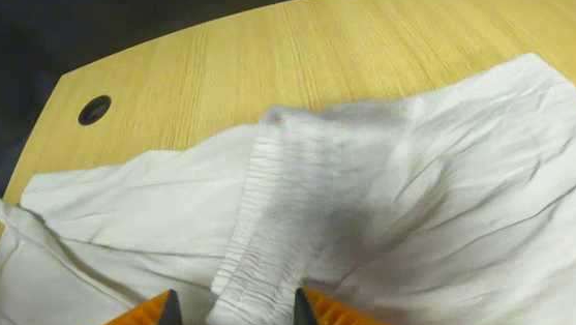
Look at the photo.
More than 22 centimeters between the camera and point 149,11? Reply YES or NO.
YES

Could you check which is nearer to the camera, point 127,8 or point 54,76?
point 127,8

Is point 124,10 out past 70 centimeters from the camera? Reply YES or NO.
NO

Point 83,64 closer than point 125,7? Reply YES or NO.
NO

